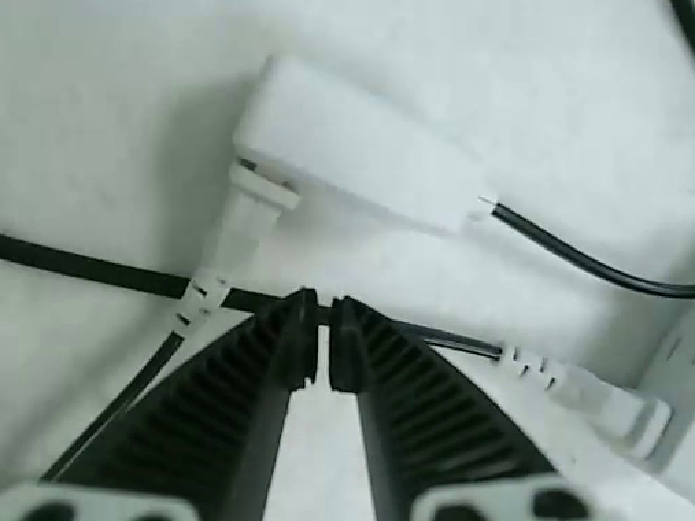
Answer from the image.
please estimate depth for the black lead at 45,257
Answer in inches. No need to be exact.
Roughly 5 inches from the viewpoint.
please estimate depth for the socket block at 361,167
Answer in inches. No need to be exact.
Roughly 5 inches from the viewpoint.
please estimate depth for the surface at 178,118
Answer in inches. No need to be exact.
Roughly 5 inches from the viewpoint.
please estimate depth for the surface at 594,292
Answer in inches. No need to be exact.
Roughly 6 inches from the viewpoint.
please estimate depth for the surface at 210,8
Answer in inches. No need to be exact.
Roughly 5 inches from the viewpoint.
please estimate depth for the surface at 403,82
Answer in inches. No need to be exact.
Roughly 6 inches from the viewpoint.
